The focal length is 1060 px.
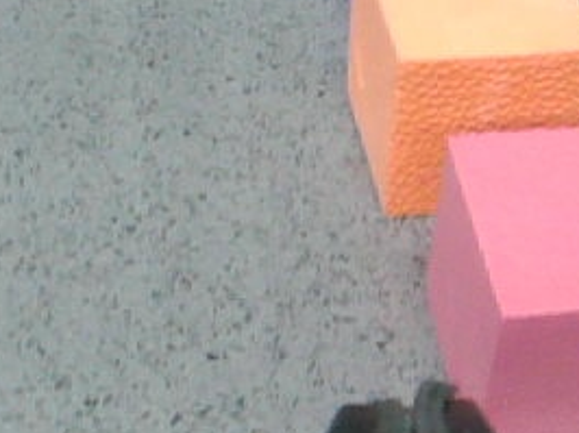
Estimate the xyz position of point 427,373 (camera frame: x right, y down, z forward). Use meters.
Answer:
(0.036, 0.041, 0.278)

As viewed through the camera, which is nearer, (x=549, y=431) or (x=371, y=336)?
(x=549, y=431)

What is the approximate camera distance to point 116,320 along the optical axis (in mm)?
292

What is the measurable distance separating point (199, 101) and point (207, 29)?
0.134 ft

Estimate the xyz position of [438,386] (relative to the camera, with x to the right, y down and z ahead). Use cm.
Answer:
(1.7, 2.0, 12.2)

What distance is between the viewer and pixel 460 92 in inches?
11.25

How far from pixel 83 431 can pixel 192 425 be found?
0.085 feet

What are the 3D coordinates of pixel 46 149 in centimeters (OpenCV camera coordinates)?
(-7.4, -2.1, 34.2)

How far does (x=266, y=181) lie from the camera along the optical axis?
13.02 inches

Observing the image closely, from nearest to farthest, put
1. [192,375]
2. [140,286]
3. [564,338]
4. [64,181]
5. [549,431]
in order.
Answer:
[564,338], [549,431], [192,375], [140,286], [64,181]

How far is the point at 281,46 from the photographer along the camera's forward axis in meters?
0.380

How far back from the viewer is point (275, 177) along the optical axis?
332 millimetres

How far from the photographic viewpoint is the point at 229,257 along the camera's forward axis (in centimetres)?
30.8

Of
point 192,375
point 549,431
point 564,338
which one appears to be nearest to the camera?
point 564,338

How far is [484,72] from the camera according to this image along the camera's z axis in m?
0.282

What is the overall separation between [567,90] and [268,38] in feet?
0.425

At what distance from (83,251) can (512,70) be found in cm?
13.0

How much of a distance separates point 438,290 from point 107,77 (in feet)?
0.485

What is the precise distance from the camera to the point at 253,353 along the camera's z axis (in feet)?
0.930

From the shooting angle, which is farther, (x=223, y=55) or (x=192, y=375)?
(x=223, y=55)

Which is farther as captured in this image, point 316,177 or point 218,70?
point 218,70

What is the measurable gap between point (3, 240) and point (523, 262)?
0.157 metres

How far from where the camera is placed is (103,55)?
1.232 feet
